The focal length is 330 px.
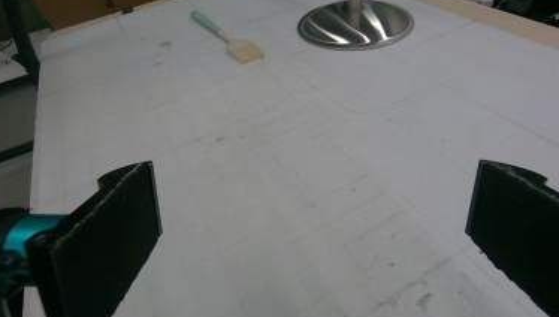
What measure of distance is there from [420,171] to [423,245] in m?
0.062

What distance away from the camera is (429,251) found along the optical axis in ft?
0.632

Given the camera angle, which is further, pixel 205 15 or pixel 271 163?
pixel 205 15

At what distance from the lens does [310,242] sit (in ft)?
0.678

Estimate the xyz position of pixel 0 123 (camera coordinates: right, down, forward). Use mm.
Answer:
(-1302, -164, 1500)

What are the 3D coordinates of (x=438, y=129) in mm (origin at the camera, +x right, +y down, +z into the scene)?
(130, -24, 265)

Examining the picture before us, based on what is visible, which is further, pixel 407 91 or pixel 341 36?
pixel 341 36

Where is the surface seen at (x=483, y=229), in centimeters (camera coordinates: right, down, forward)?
(4.6, 1.6, 7.3)

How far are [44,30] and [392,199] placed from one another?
2.712m

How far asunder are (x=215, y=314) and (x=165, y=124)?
0.196 m

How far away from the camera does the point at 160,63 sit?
410mm

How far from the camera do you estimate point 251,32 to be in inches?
17.40

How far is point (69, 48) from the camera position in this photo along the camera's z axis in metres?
0.484

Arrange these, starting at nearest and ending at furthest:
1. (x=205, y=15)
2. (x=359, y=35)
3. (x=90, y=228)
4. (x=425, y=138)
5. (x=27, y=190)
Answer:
(x=90, y=228) < (x=425, y=138) < (x=359, y=35) < (x=205, y=15) < (x=27, y=190)

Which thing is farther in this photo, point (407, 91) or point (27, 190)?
point (27, 190)

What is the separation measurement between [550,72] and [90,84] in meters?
0.493

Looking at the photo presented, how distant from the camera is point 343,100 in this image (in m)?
0.309

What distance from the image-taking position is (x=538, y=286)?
0.200ft

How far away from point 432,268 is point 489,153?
11.1cm

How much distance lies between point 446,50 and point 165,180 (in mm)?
317

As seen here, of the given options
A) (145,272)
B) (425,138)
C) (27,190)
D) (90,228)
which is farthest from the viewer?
(27,190)

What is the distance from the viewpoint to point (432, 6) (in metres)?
0.434

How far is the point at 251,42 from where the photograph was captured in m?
0.411
